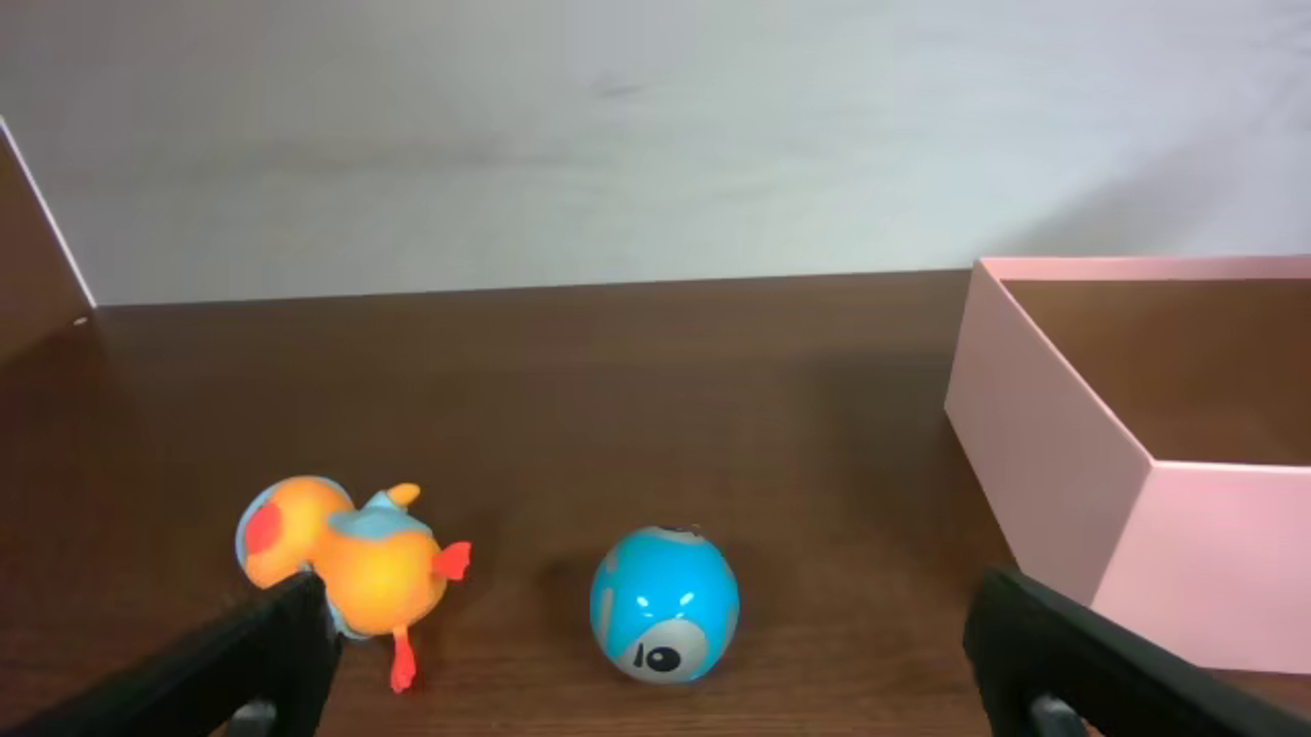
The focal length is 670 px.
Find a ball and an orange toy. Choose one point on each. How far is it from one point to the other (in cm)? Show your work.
Ball: pixel (662, 584), depth ≈ 24.4 cm
Orange toy: pixel (371, 551), depth ≈ 27.3 cm
Gap in the image plane ≈ 12.0 cm
Depth gap = 27.3 - 24.4 = 2.9 cm
Distance = sqrt(gap in the image plane^2 + depth gap^2) = sqrt(12.0^2 + 2.9^2) = 12.3 cm
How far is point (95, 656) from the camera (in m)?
0.292
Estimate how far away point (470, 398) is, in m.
0.464
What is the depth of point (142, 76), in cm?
53.1
